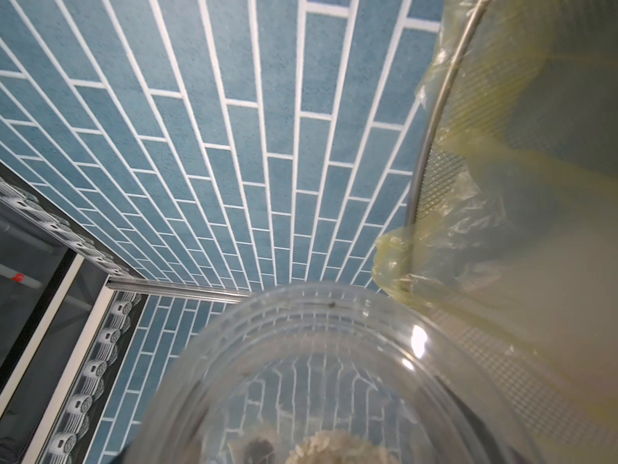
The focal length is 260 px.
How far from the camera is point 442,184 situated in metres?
0.16

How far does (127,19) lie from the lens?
233 mm

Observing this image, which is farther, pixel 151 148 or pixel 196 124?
pixel 151 148

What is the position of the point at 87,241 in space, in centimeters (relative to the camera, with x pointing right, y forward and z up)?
(-52.4, 60.8, -2.1)

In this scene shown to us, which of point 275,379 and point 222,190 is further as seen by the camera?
point 222,190

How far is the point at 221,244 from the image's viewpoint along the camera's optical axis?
0.56 meters

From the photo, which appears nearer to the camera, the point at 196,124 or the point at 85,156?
the point at 196,124

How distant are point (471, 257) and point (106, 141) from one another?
0.43m

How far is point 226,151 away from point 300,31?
0.547 feet

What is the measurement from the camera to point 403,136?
30.1 cm

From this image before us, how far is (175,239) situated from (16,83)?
325mm

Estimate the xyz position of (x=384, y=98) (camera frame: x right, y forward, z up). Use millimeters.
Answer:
(76, 268, 125)

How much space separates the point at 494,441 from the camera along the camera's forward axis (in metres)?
0.06

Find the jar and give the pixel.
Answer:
(313, 342)

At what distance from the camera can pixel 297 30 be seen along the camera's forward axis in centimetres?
22.7

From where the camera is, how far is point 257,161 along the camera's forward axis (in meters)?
0.35

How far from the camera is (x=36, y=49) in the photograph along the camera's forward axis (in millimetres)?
260

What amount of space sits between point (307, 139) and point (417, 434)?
11.43 inches
